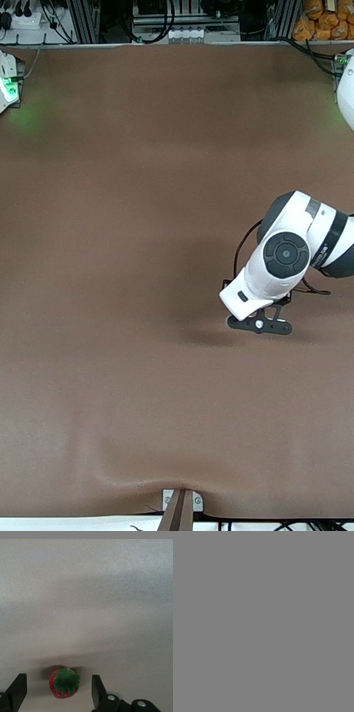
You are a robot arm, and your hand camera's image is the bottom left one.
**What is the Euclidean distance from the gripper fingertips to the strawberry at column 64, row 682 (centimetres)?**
I estimate 1.5 centimetres.

